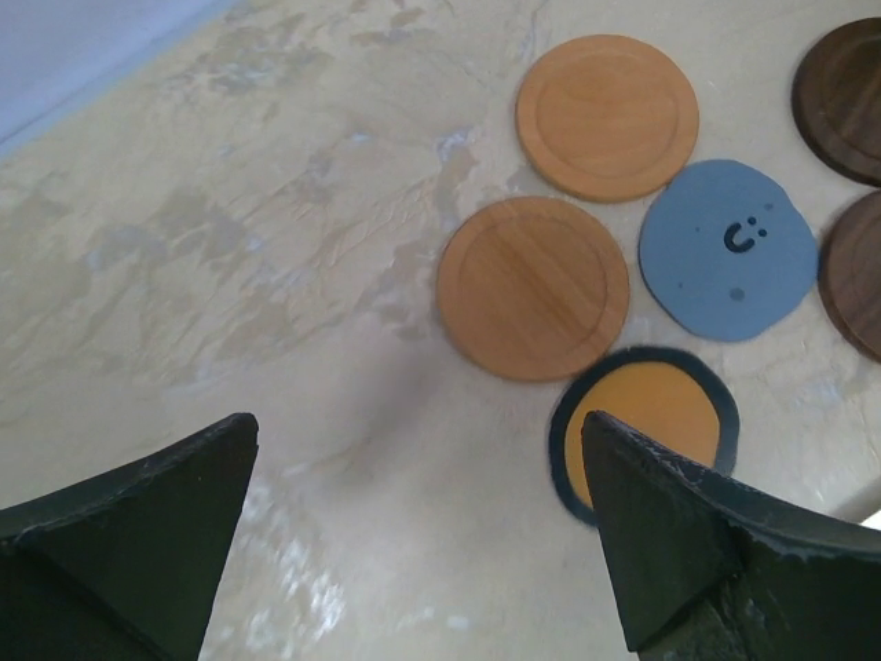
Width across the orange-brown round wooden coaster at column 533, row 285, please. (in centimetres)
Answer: Approx. 9.0 centimetres.
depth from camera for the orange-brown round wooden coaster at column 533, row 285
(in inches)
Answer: Approx. 10.0 inches.
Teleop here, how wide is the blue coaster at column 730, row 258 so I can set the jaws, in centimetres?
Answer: Approx. 8.2 centimetres.
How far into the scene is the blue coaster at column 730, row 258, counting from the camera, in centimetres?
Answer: Approx. 25.5 centimetres.
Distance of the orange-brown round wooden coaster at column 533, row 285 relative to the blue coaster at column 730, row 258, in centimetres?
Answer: Approx. 9.6 centimetres.
